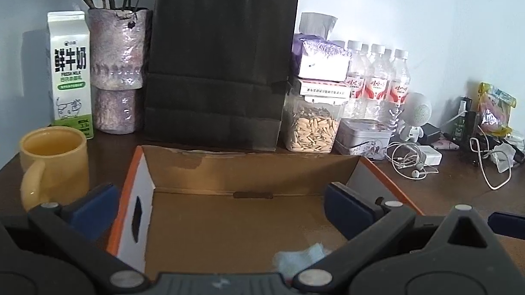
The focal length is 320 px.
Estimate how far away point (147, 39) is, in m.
0.578
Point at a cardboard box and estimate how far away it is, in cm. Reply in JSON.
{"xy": [198, 212], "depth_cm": 40.3}
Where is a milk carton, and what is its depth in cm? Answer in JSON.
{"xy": [69, 35], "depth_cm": 49.1}
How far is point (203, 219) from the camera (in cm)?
39.0
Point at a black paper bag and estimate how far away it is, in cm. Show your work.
Position in the image: (222, 28)
Opposite edges: (152, 25), (291, 43)
Span in the image = √((291 − 152)² + (43 − 25)²) = 140 px
Physical span ≈ 24.8 cm
Depth = focal length × physical span / span in the image = 320 × 24.8 / 140 = 56.7 cm
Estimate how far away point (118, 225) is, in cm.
25.7
